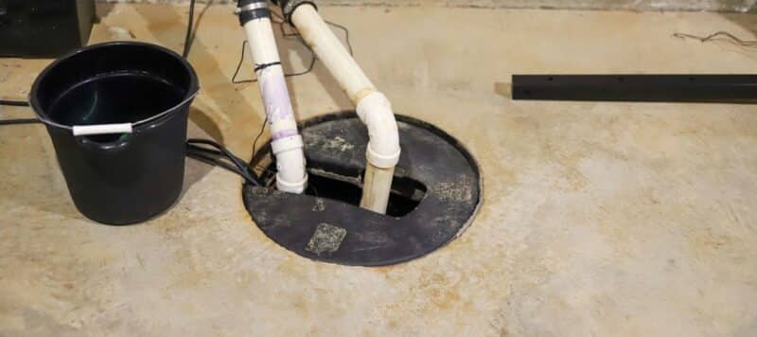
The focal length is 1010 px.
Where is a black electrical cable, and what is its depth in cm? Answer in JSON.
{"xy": [220, 158], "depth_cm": 200.5}
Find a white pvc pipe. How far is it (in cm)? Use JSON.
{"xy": [363, 102], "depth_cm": 188.8}
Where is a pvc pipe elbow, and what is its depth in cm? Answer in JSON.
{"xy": [380, 130], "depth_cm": 186.0}
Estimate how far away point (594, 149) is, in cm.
209.1
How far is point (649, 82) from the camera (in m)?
2.22
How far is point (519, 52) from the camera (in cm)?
236.0
